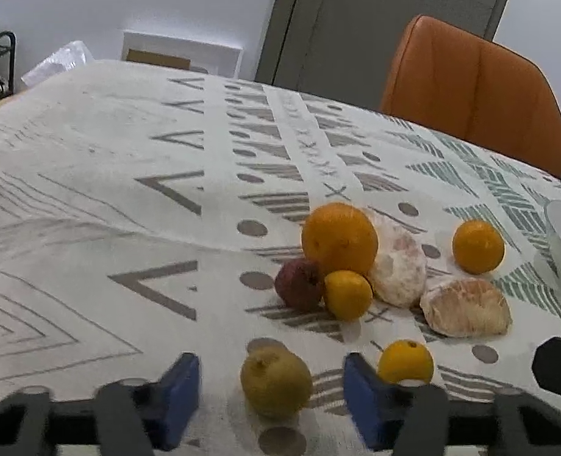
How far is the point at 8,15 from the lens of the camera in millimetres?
1442

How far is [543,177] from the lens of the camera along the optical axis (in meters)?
0.59

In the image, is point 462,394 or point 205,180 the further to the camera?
point 205,180

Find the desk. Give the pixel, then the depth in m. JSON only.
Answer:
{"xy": [35, 214], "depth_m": 0.226}

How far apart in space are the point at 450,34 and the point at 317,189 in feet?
2.19

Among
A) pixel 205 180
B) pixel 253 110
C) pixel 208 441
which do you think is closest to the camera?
pixel 208 441

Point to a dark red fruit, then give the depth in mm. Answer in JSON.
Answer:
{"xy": [300, 283], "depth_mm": 216}

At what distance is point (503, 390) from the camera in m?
0.21

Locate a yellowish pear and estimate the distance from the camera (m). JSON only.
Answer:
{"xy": [275, 380], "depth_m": 0.146}

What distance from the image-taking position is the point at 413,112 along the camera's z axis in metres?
0.75

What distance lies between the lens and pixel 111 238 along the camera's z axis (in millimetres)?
227

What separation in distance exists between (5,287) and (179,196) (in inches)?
4.85

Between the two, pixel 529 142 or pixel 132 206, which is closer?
pixel 132 206

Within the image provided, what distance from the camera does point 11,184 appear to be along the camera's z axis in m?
0.24

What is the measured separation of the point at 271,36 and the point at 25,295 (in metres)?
1.63

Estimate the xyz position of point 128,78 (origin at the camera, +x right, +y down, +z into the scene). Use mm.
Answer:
(-165, -166, 461)

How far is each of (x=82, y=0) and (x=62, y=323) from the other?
1.72 m

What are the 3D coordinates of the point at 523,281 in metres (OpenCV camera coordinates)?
(0.184, 0.038, 0.307)

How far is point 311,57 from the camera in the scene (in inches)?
65.85

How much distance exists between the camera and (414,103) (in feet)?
2.46

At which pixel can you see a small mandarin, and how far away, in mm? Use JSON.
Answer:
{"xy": [349, 295], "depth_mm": 219}
